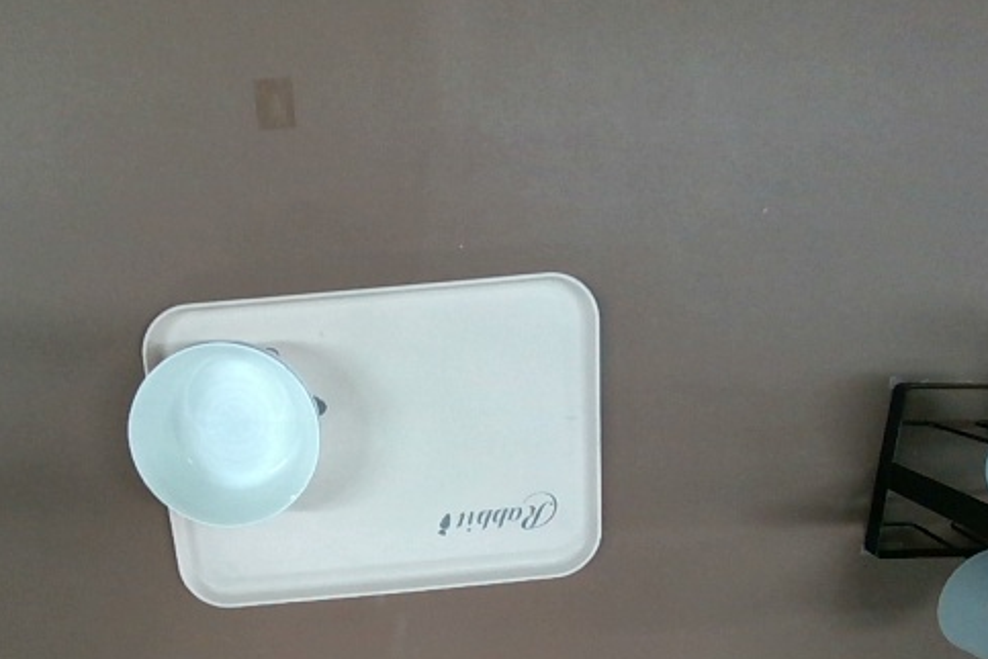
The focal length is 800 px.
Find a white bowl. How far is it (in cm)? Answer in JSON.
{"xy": [223, 416], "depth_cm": 53.4}
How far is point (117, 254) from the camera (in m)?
0.521
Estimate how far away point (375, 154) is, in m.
0.508
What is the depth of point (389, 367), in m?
0.545
